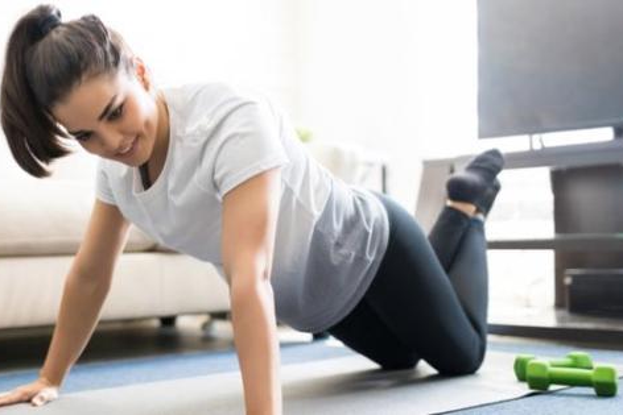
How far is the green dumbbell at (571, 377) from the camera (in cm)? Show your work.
Endpoints: (525, 374), (617, 382)
True size ≈ 15.1 cm
Size in the image = √((617 - 525)² + (382 - 374)²) = 92 px
Focal length ≈ 900 px
Depth = focal length · true size / size in the image = 900 · 15.1 / 92 = 147.7 cm
